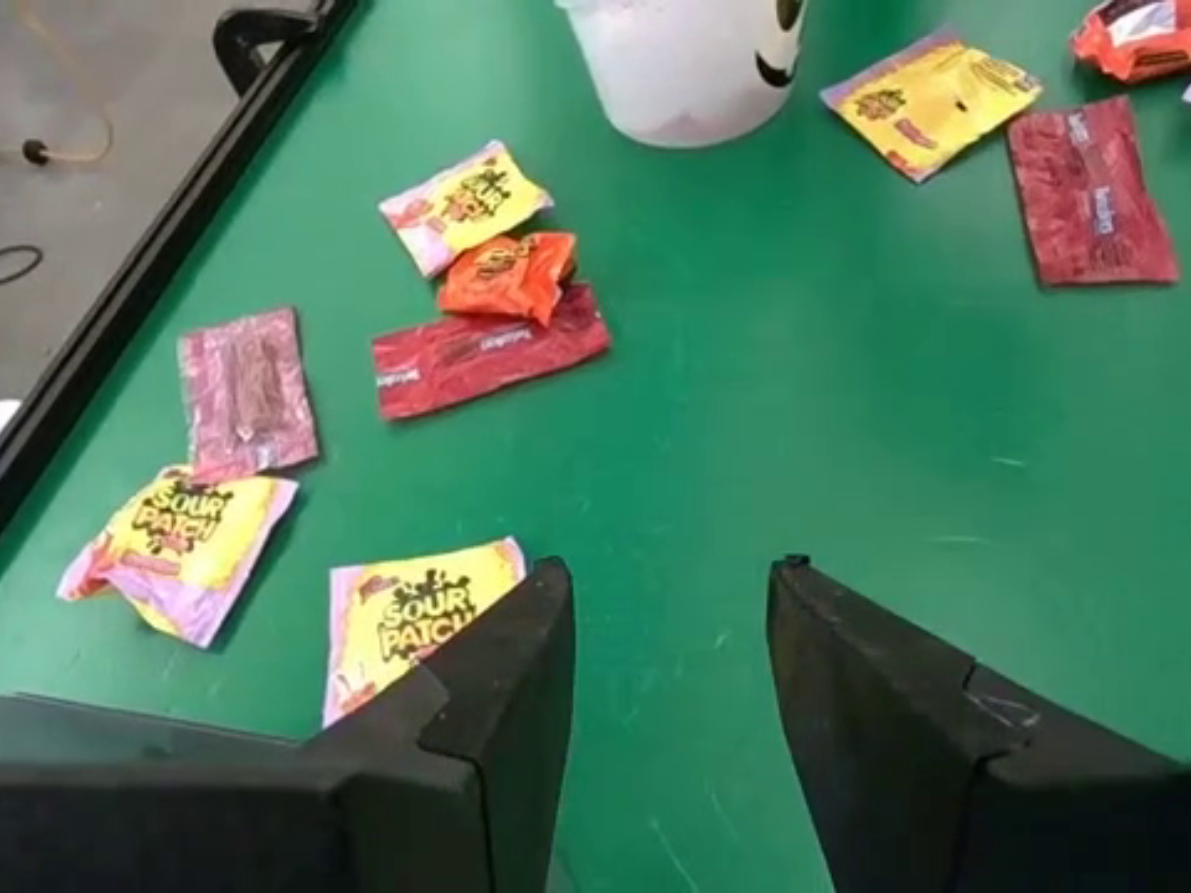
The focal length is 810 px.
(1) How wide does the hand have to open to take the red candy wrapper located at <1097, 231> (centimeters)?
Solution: 5.3
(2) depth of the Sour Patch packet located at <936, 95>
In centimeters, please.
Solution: 41.1
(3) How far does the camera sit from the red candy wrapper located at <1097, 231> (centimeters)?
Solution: 35.0
